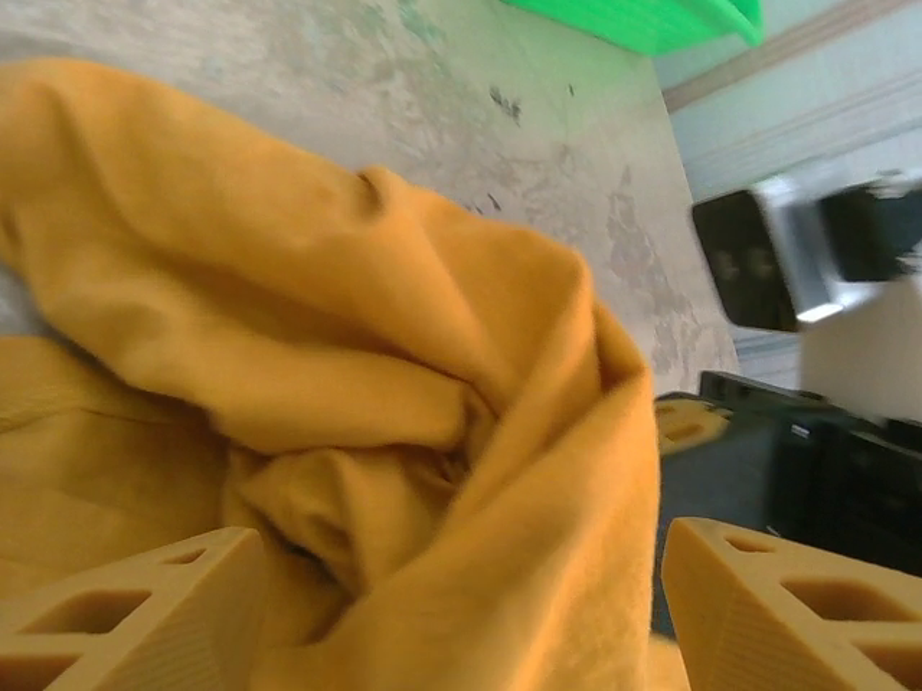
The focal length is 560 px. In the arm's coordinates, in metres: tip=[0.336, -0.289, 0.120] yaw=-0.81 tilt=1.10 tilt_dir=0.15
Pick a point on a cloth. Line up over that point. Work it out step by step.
Cloth: pixel (353, 367)
Going straight down, the gripper lands at: (204, 546)
Error right in the image ≈ 0.002 m
Error up in the image ≈ 0.040 m
Image right, in the arm's axes = (cos(yaw), sin(yaw)) = (cos(-0.81), sin(-0.81)) = (0.689, -0.724)
Image up, in the arm's axes = (-sin(yaw), cos(yaw)) = (0.724, 0.689)
Move = error right × image right + error up × image up = 0.002 × (0.689, -0.724) + 0.040 × (0.724, 0.689) = (0.030, 0.026) m
Goal = tip + move = (0.336, -0.289) + (0.030, 0.026) = (0.366, -0.263) m
Length of the move = √(0.030² + 0.026²) = 0.040 m
Lined up to begin with (within 0.02 m)? 0.040 ≥ 0.02, so no
